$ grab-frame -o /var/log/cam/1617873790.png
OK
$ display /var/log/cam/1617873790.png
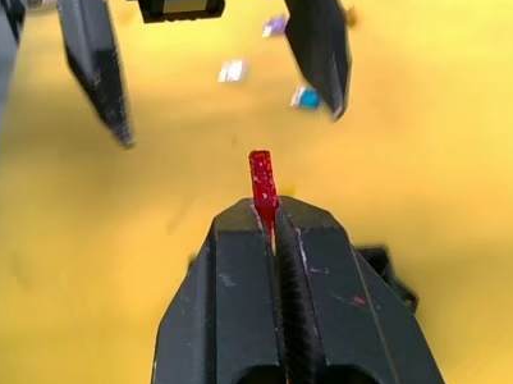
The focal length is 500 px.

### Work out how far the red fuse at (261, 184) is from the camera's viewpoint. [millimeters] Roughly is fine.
100 millimeters

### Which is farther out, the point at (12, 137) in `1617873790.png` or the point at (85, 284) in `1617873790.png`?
the point at (12, 137) in `1617873790.png`

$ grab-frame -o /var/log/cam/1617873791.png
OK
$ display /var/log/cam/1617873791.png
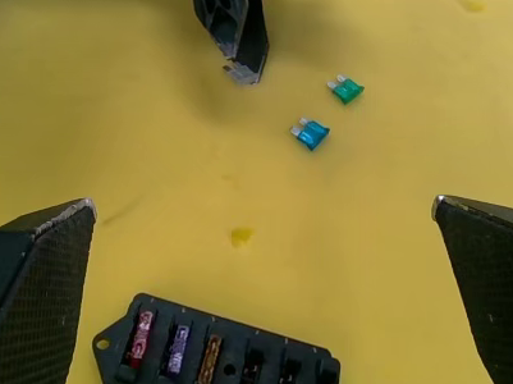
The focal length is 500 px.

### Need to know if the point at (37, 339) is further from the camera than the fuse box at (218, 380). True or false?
false

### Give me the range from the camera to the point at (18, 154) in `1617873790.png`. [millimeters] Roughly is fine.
324 millimeters

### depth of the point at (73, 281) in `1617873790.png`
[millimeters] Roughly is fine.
254 millimeters

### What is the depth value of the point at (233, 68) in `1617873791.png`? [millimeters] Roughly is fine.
303 millimeters

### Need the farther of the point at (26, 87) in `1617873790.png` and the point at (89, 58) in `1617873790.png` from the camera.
the point at (26, 87) in `1617873790.png`

